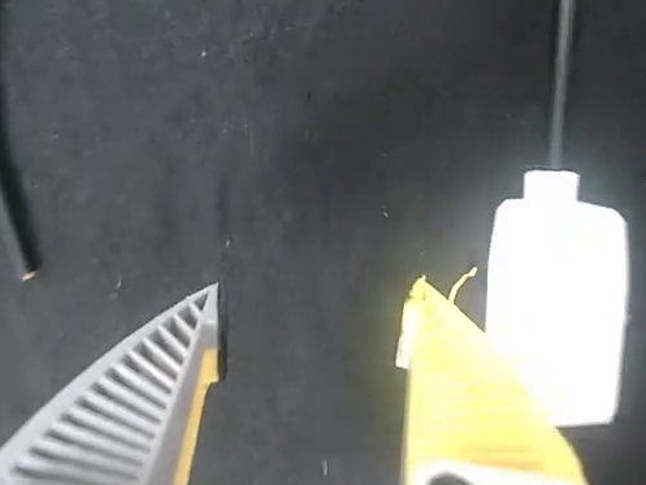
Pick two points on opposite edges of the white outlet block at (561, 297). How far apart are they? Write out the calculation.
True size ~ 3.5 cm
Endpoints: (486, 294), (626, 301)
Size in the image = sqrt((626 - 486)**2 + (301 - 294)**2) = 140 px
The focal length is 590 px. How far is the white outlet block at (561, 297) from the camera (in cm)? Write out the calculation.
Depth = focal length * true size / size in the image = 590 * 3.5 / 140 = 14.8 cm
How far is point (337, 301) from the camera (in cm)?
15.7
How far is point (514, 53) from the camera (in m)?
0.138
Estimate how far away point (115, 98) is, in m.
0.146
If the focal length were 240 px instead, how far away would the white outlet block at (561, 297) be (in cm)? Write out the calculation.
Depth = focal length * true size / size in the image = 240 * 3.5 / 140 = 6.0 cm
